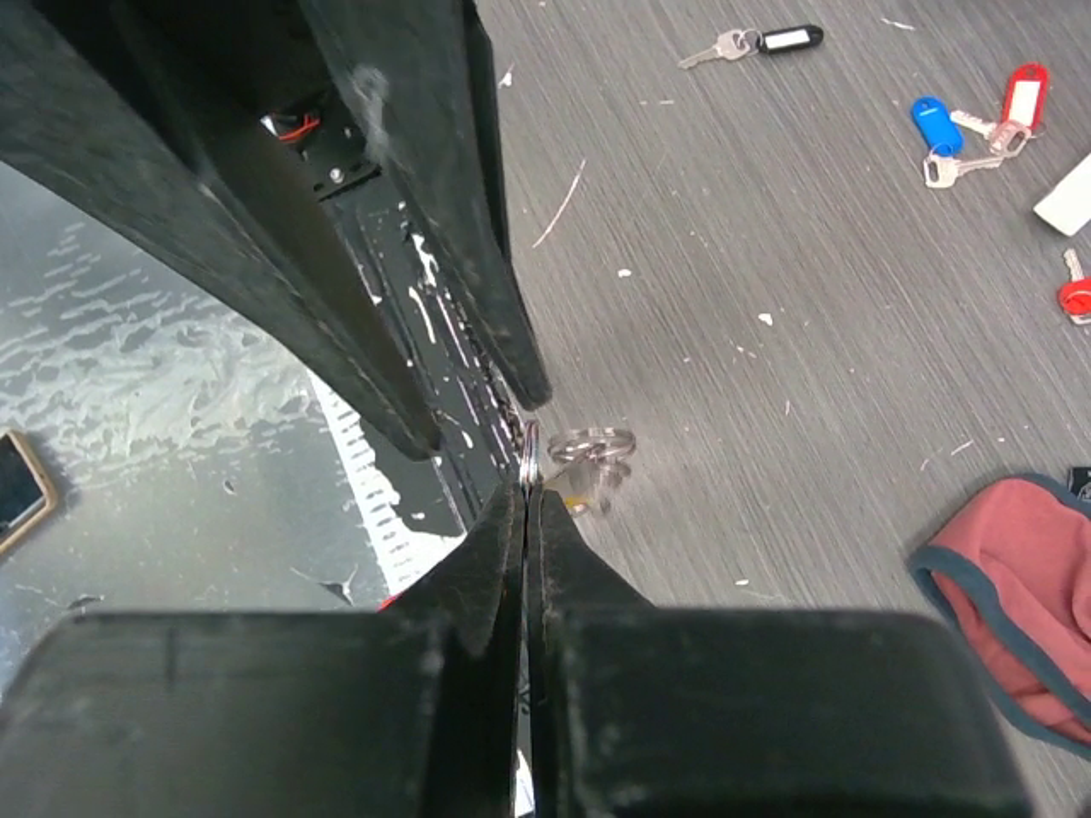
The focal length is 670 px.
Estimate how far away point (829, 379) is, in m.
0.46
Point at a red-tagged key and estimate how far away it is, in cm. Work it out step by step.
Location: (1028, 86)
Edges: (1020, 124), (1033, 64)
Size in pixels = √((1033 − 1020)² + (124 − 64)²) = 61 px
Real size ≈ 4.4 cm
Distance = focal length × real size / size in pixels = 670 × 4.4 / 61 = 48.3 cm
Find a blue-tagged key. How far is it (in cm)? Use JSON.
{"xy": [941, 132], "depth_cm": 46.5}
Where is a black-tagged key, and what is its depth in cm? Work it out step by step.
Location: (781, 41)
Edges: (757, 46), (822, 33)
Size in pixels = √((822 − 757)² + (46 − 33)²) = 66 px
Real size ≈ 4.7 cm
Distance = focal length × real size / size in pixels = 670 × 4.7 / 66 = 47.7 cm
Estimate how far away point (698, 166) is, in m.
0.50
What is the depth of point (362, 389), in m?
0.12
